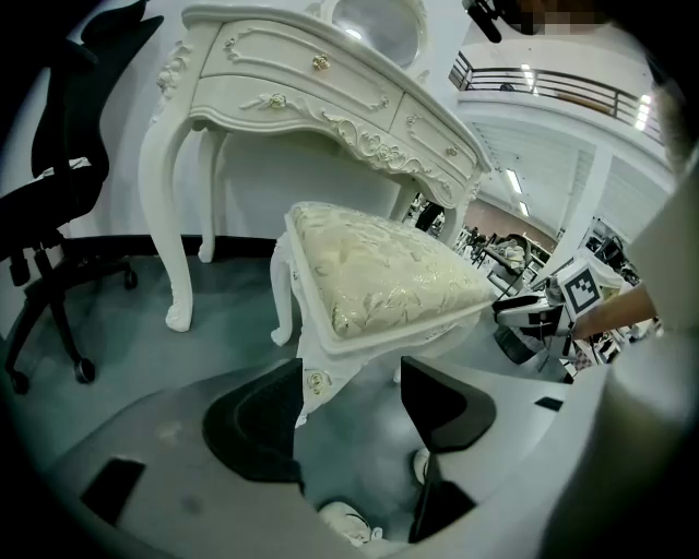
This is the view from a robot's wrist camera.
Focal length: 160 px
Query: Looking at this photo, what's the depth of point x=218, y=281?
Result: Close to 55.3 cm.
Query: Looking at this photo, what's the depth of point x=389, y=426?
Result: Close to 36.0 cm.
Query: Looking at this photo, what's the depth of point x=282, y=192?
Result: Close to 64.0 cm.
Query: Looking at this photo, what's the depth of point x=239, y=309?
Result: Close to 50.2 cm.
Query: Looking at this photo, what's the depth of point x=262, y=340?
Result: Close to 45.3 cm.
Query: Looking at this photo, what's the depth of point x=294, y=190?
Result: Close to 65.5 cm.
